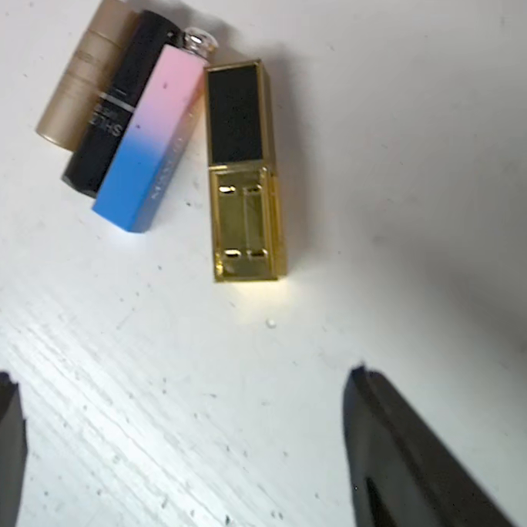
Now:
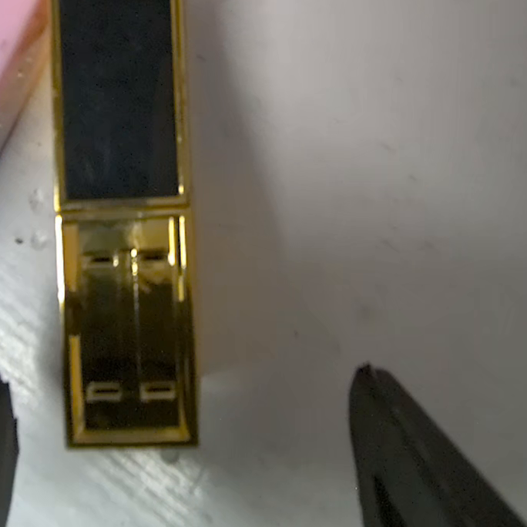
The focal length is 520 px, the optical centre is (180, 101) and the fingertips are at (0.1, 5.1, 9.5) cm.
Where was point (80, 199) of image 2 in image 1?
[218, 163]
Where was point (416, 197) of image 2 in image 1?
[402, 172]
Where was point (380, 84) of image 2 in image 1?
[377, 113]
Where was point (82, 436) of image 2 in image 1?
[221, 277]
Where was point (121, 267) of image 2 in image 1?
[238, 194]
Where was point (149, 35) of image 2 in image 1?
[248, 87]
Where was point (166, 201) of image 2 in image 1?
[257, 161]
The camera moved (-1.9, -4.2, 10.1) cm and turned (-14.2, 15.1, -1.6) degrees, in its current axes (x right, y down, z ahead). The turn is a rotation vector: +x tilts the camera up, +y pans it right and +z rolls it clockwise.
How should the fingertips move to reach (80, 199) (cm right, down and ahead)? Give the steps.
Same point in image 1: (218, 163)
Lens distortion: small
Without the rotation = (218, 163) rotated by (14.2, -15.1, 1.6) degrees = (79, 32)
Parallax in y = 32 - 199 = -167 px
Pixels from centre = 32 - 101 = -69 px
Depth = (focal length × move down - pixels from centre × move ahead) / parallax = (520 × (-4.2) - (-69) × 10.1) / (-167) = (-2184 - (-696.9)) / (-167) = -1487.1 / (-167) = 8.9 cm
Right of the camera = (x - centre x) × depth / focal length = (80 - 180) × 8.9 / 520 = -1.7 cm
Down from the camera = (y - centre y) × depth / focal length = (199 - 101) × 8.9 / 520 = 1.7 cm
From the fingertips = (right, down, depth) - fingertips = (-1.7, 1.7, 8.9) - (0.1, 5.1, 9.5) = (-1.8, -3.4, -0.6) cm
Is that point where the fingertips would close? no
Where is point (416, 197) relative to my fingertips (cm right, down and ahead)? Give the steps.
Same point in image 1: (402, 172)
Lens distortion: small
Without the rotation = (402, 172) rotated by (14.2, -15.1, 1.6) degrees = (252, 45)
Parallax in x = 252 - 416 = -164 px
Pixels from centre = 252 - 180 = 72 px
Depth = (focal length × move right - pixels from centre × move ahead) / parallax = (520 × (-1.9) - 72 × 10.1) / (-164) = (-988 - 727.2) / (-164) = -1715.2 / (-164) = 10.5 cm
Right of the camera = (x - centre x) × depth / focal length = (416 - 180) × 10.5 / 520 = 4.8 cm
Down from the camera = (y - centre y) × depth / focal length = (197 - 101) × 10.5 / 520 = 1.9 cm
From the fingertips = (right, down, depth) - fingertips = (4.8, 1.9, 10.5) - (0.1, 5.1, 9.5) = (4.7, -3.2, 1.0) cm
Is that point where the fingertips would close? no
